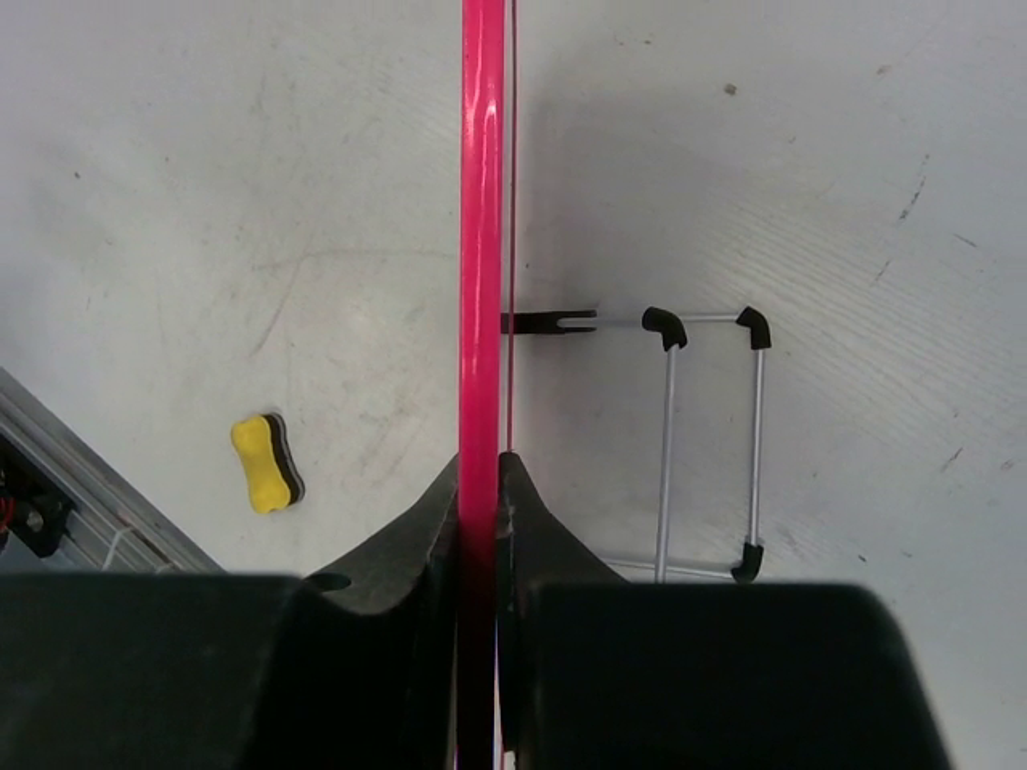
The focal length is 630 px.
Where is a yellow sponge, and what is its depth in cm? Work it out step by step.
Position in the image: (259, 437)
Edges: (253, 417), (281, 507)
Apparent size = √((281 − 253)² + (507 − 417)²) = 94 px
True size ≈ 7.0 cm
Depth = focal length × true size ÷ apparent size = 630 × 7.0 ÷ 94 = 46.9 cm
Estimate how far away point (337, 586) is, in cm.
7.3
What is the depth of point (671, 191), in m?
0.360
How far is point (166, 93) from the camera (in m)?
0.488
